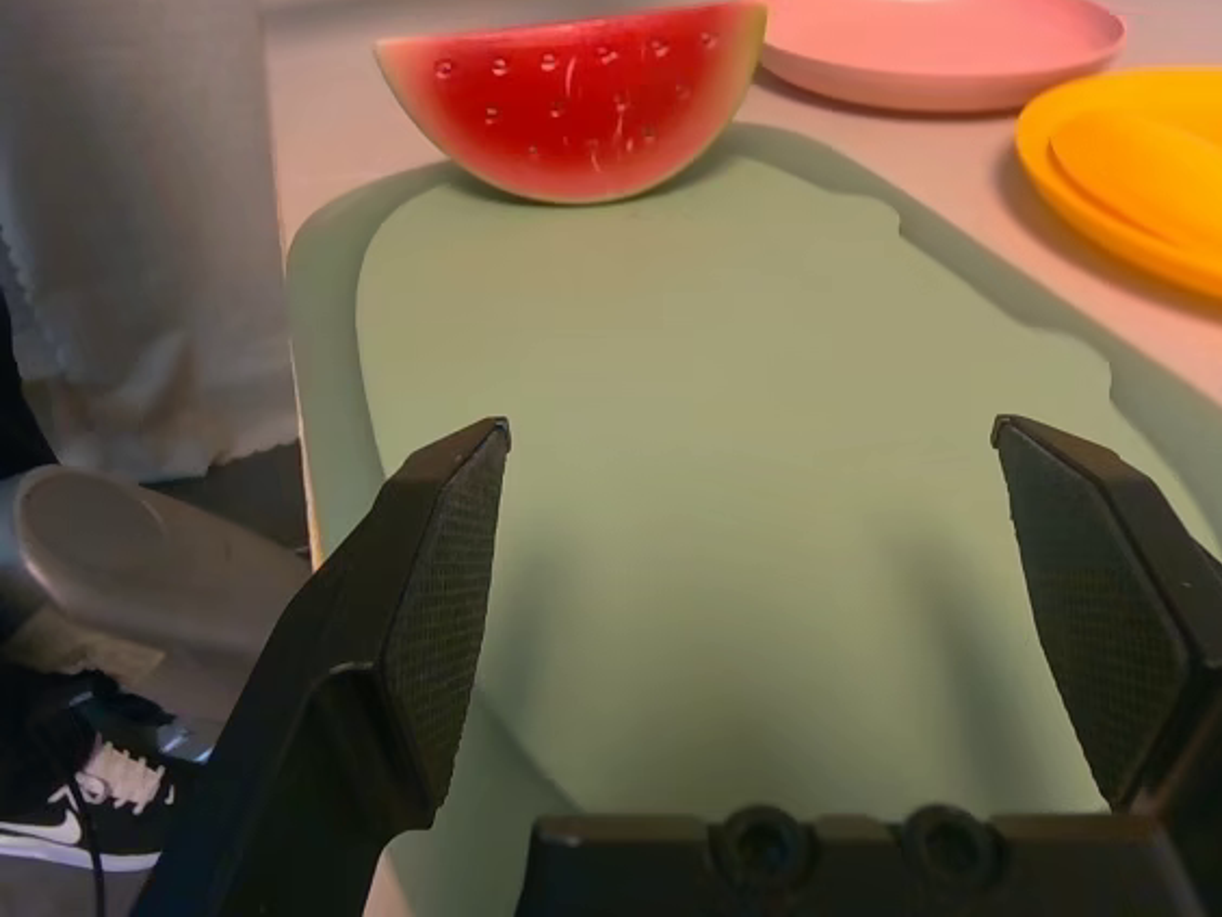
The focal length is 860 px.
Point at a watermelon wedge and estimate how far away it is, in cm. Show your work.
Pixel: (575, 113)
Endpoints: (421, 128), (744, 93)
Size in pixels = sqrt((744 - 421)**2 + (128 - 93)**2) = 325 px
Actual size ~ 11.5 cm
Distance = focal length * actual size / size in pixels = 860 * 11.5 / 325 = 30.4 cm
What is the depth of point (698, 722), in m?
0.159
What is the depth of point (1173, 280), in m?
0.268
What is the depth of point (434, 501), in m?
0.101
